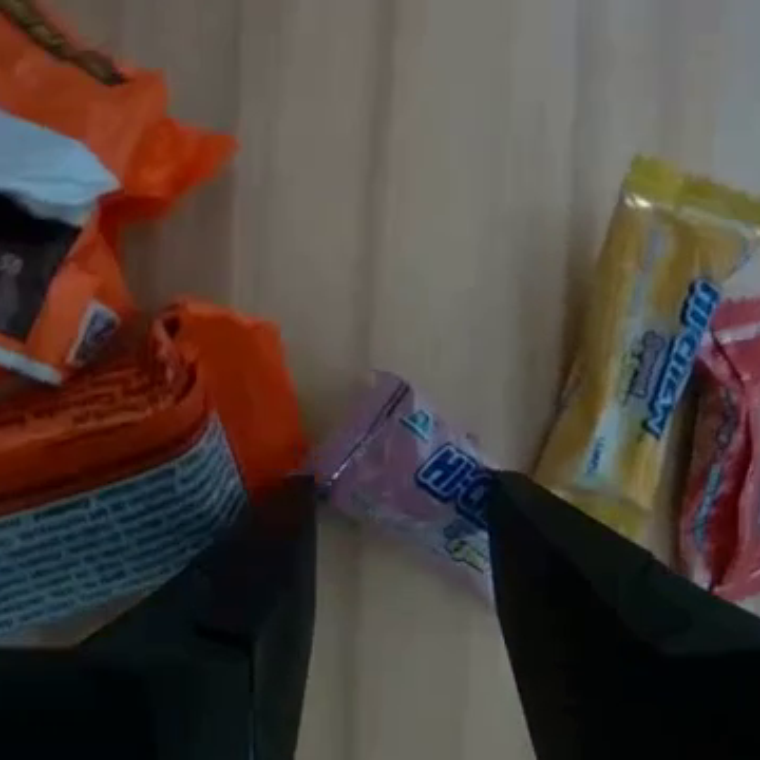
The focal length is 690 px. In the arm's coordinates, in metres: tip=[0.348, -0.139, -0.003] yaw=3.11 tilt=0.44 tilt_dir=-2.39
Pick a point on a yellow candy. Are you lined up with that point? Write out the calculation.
Yellow candy: pixel (687, 231)
Spot straight below the gripper: (385, 500)
Offset right in the picture ≈ 0.047 m
Offset up in the picture ≈ 0.043 m
Picture right, in the arm's axes = (cos(yaw), sin(yaw)) = (cos(3.11), sin(3.11)) = (-1.000, 0.032)
Picture up, in the arm's axes = (-sin(yaw), cos(yaw)) = (-0.032, -1.000)
Move = offset right × picture right + offset up × picture up = 0.047 × (-1.000, 0.032) + 0.043 × (-0.032, -1.000) = (-0.048, -0.041) m
Goal = tip + move = (0.348, -0.139) + (-0.048, -0.041) = (0.300, -0.180) m
Length of the move = √((-0.048)² + (-0.041)²) = 0.063 m
Lined up (within 0.02 m)? 0.063 ≥ 0.02, so no
